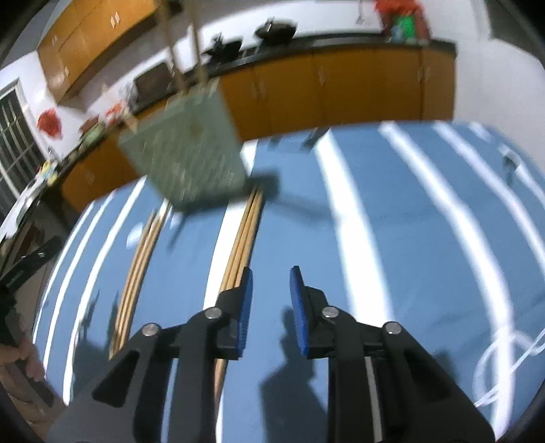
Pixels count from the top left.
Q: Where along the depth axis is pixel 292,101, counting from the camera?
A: From where the picture was taken, pixel 292,101 is about 121.2 cm away.
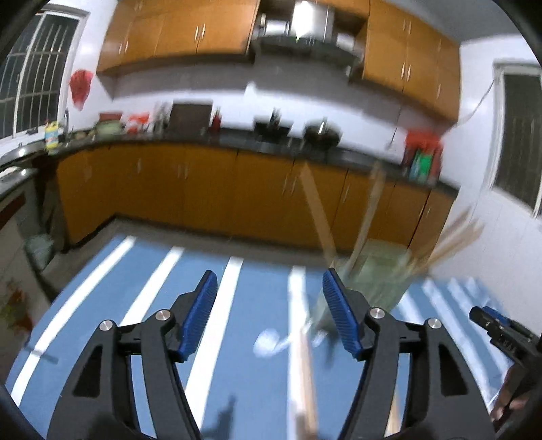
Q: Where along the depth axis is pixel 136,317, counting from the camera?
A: From where the picture was taken, pixel 136,317 is about 25.7 cm away.
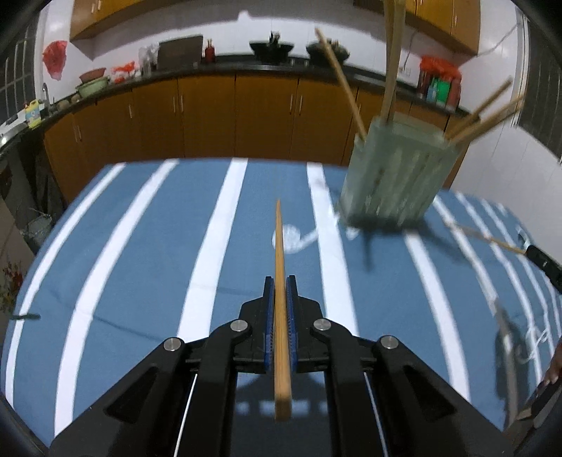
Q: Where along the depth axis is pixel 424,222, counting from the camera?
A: From where the picture was taken, pixel 424,222 is about 30.8 cm away.
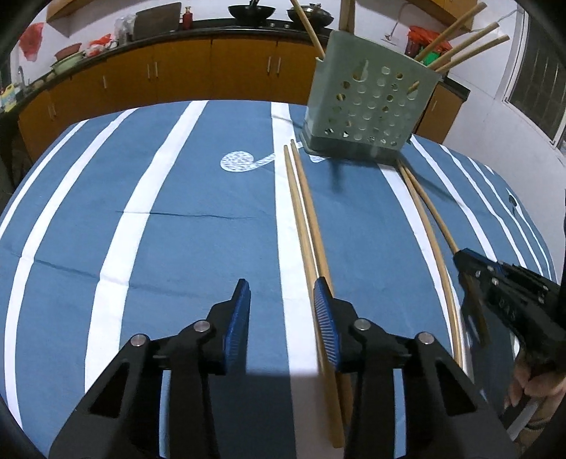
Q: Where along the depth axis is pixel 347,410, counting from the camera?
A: From where the picture was taken, pixel 347,410 is about 9.0 cm away.
